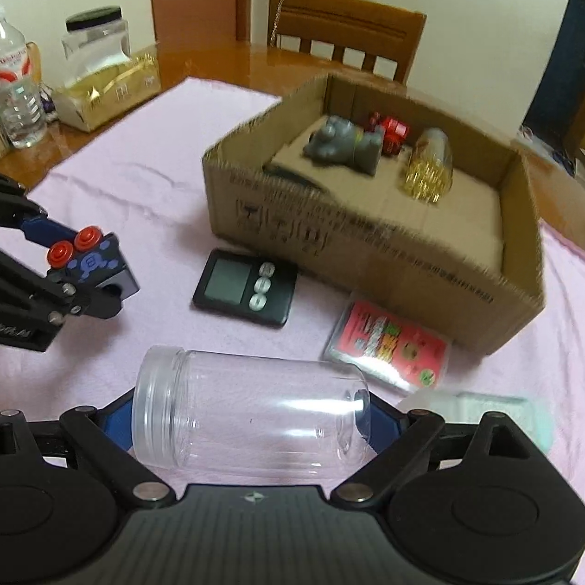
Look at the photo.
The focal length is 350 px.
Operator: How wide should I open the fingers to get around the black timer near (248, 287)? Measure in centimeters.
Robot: approximately 6.8 centimeters
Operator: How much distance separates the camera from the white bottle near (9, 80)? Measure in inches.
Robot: approximately 11.0 inches
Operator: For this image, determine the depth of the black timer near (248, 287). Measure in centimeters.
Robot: approximately 24.6 centimeters
